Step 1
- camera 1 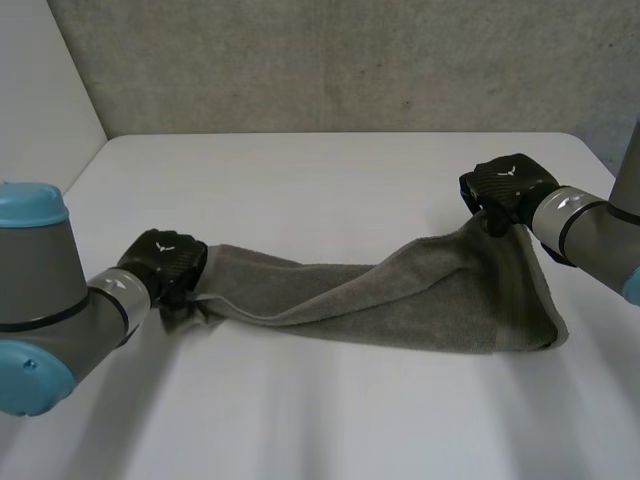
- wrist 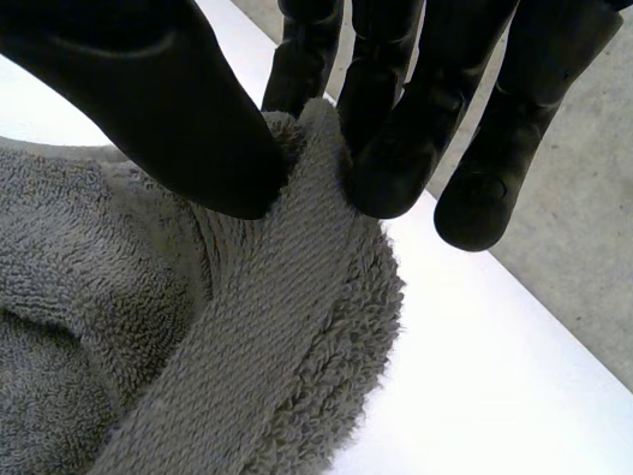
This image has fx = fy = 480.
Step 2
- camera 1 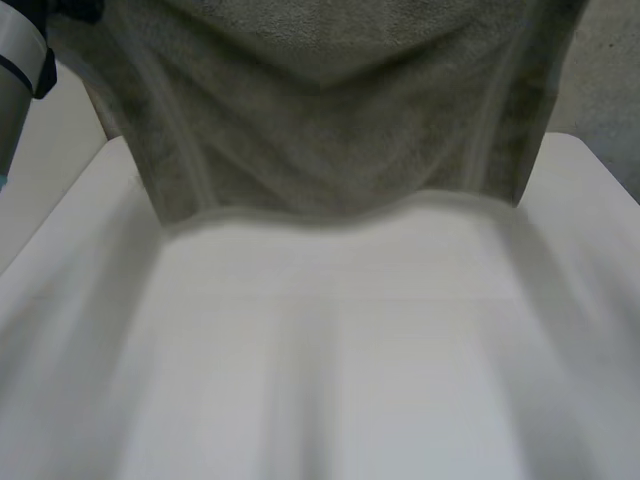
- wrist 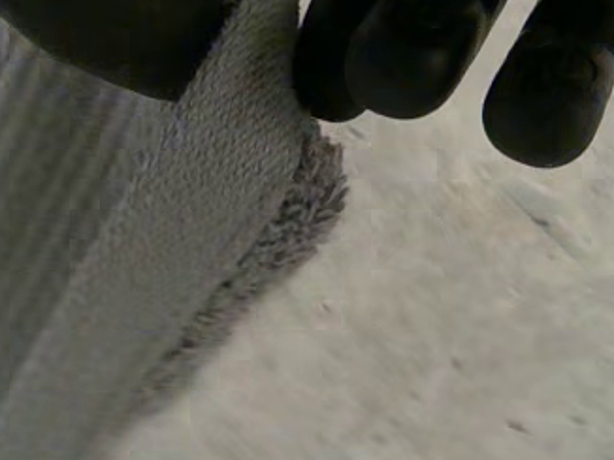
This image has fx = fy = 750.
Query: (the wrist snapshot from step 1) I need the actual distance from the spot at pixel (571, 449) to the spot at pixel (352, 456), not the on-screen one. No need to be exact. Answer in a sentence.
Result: The distance from the spot at pixel (571, 449) to the spot at pixel (352, 456) is 9 inches.
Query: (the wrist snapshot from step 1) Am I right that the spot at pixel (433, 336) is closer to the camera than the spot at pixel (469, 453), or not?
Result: No.
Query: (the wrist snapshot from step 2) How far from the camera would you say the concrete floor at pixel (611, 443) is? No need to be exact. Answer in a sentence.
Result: The camera sees the concrete floor at pixel (611, 443) at a depth of 20 inches.
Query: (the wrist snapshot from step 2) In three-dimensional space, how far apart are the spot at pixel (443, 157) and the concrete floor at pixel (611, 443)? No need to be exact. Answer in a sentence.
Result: The concrete floor at pixel (611, 443) lies at a distance from the spot at pixel (443, 157) of about 9 inches.
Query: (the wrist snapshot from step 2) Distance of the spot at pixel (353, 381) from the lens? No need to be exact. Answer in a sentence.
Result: The camera is separated from the spot at pixel (353, 381) by 21 inches.
